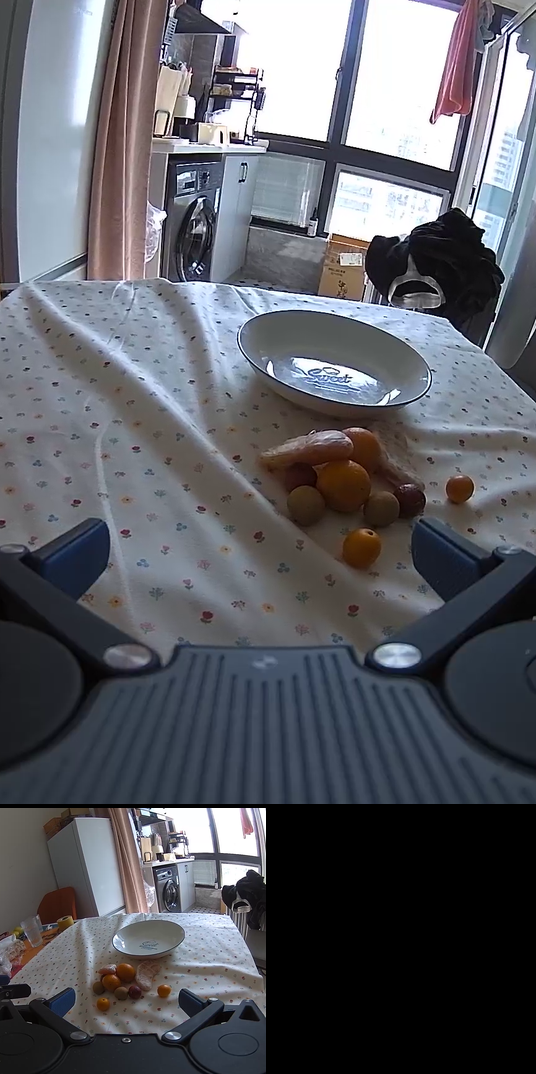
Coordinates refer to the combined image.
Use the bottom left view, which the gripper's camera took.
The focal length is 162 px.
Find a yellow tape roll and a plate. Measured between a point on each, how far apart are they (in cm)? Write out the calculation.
Yellow tape roll: at (65, 921), depth ≈ 71.2 cm
Plate: at (121, 937), depth ≈ 48.1 cm
Difference in the image plane ≈ 29.2 cm
Depth difference = 71.2 - 48.1 = 23.1 cm
Total distance = sqrt(difference in the image plane^2 + depth difference^2) = sqrt(29.2^2 + 23.1^2) = 37.2 cm
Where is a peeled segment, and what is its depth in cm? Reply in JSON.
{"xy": [107, 969], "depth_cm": 33.1}
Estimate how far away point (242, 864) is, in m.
1.785
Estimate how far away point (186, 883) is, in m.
2.251
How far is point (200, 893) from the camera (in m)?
2.558
